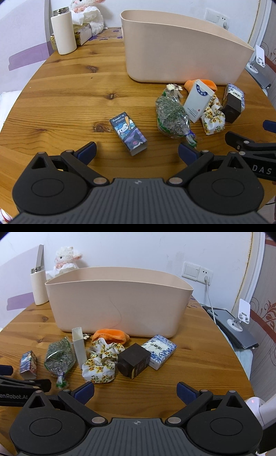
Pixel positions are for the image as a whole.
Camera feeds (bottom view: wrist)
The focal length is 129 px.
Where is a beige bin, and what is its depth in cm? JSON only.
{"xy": [119, 304], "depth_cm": 20.4}
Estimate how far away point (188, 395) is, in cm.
10.5
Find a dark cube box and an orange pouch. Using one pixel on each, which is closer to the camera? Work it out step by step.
Dark cube box: at (134, 360), depth: about 17.9 cm
Orange pouch: at (110, 334), depth: about 21.9 cm
Depths: 17.9 < 21.9
Closer: dark cube box
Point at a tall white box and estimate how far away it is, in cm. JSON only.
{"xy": [79, 347], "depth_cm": 16.6}
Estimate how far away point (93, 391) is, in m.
0.124
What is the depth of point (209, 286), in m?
0.556
